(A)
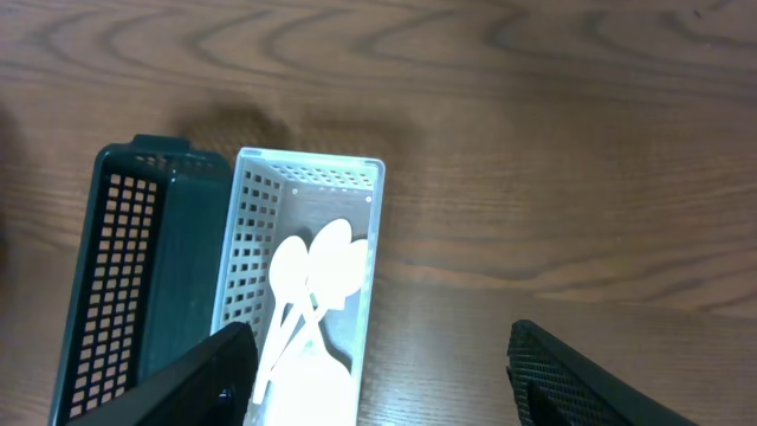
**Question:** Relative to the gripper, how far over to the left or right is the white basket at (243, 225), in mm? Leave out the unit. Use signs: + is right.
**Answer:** -115

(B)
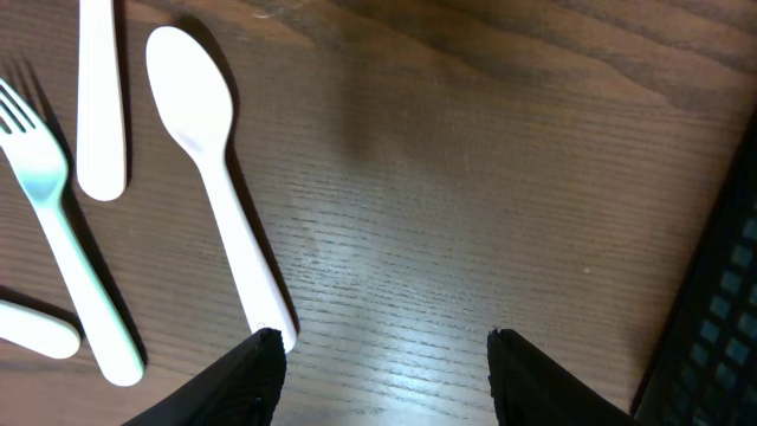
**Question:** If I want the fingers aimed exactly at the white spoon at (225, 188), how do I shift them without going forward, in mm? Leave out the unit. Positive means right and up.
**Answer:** (-72, 4)

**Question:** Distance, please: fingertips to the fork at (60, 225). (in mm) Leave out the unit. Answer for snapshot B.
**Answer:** 179

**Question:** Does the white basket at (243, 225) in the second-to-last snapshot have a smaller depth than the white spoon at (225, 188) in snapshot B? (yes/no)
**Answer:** no

